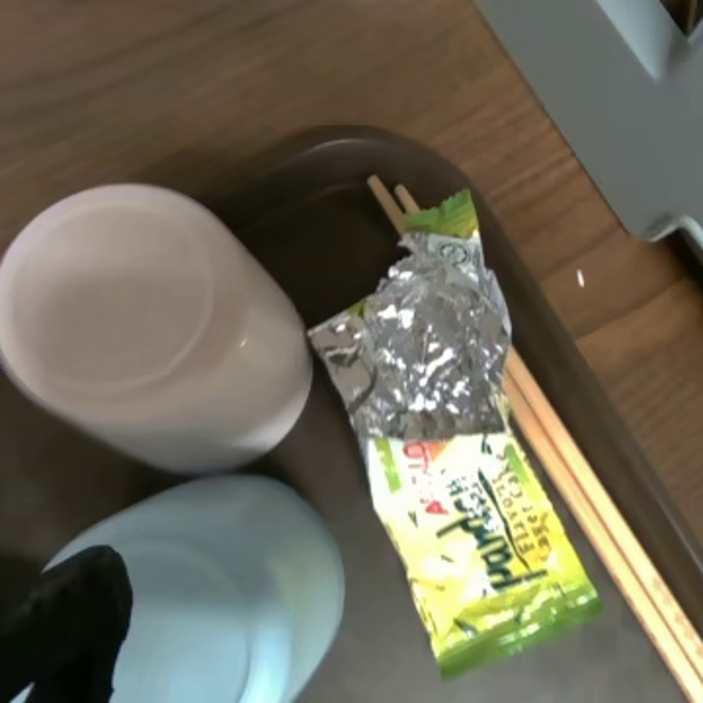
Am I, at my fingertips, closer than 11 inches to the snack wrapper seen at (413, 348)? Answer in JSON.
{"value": true}
